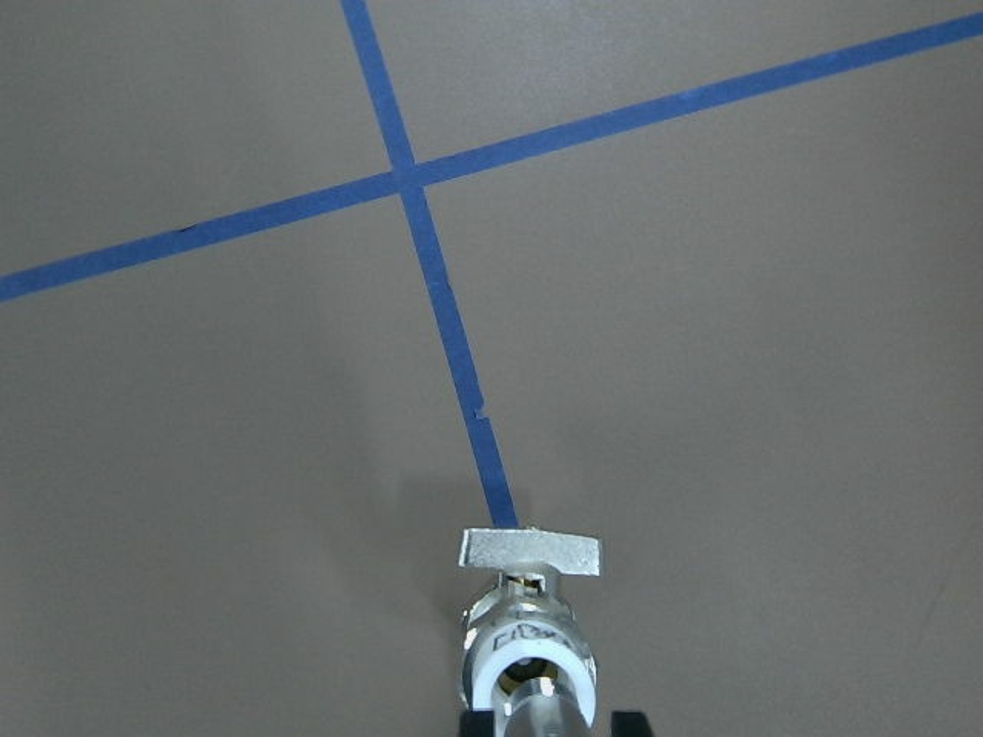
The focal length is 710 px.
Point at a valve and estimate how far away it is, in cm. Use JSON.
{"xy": [527, 633], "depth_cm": 20.4}
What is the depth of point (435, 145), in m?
0.298
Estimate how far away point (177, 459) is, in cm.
28.4
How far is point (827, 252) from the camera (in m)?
0.299
